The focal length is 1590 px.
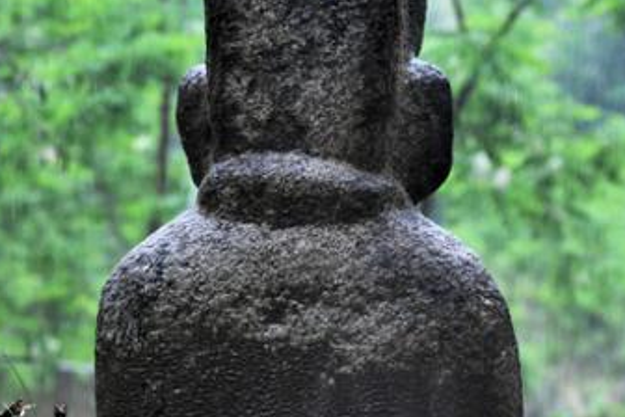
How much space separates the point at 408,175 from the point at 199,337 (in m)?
0.62

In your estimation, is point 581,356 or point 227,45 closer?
point 227,45

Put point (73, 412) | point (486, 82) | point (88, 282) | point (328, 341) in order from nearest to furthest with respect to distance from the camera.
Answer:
point (328, 341)
point (486, 82)
point (88, 282)
point (73, 412)

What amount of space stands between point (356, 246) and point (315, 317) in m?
0.17

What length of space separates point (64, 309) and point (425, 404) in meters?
8.19

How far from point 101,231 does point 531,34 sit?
3779 millimetres

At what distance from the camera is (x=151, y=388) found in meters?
3.30

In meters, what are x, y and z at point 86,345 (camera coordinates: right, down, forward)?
(-1.56, 0.94, 11.08)

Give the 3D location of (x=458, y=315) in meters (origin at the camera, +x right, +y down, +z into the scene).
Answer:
(0.30, 0.22, 3.26)

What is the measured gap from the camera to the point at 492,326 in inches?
130

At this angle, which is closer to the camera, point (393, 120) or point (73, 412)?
point (393, 120)

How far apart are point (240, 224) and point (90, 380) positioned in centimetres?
769

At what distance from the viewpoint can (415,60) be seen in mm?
3599

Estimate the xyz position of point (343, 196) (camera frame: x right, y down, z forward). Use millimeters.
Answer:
(64, -25, 3331)

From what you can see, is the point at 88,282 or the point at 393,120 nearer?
the point at 393,120

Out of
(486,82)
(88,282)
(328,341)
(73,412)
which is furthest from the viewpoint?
(73,412)

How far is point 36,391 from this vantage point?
1201cm

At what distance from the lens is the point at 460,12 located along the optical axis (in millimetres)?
9072

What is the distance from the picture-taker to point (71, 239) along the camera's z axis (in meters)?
10.8

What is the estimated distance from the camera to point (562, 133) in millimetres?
9096

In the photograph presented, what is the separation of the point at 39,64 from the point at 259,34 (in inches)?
227

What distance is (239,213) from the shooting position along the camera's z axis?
3.38 metres

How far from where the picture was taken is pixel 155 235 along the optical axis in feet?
11.3
